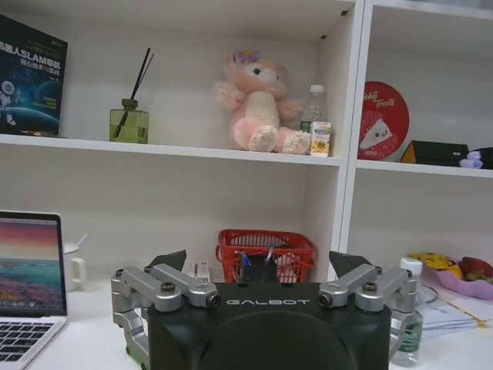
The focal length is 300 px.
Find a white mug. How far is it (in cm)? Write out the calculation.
Location: (75, 277)
Endpoints: (75, 243), (75, 289)
Span in the image = 289 − 243 = 46 px
True span ≈ 10.5 cm
Depth = focal length × true span / span in the image = 300 × 10.5 / 46 = 68.5 cm
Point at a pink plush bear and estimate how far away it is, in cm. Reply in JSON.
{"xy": [254, 92], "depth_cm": 75.1}
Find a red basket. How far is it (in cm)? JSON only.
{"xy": [293, 260], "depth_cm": 73.8}
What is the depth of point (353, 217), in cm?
93.0
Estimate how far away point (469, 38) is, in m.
0.755
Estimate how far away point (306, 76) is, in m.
0.870
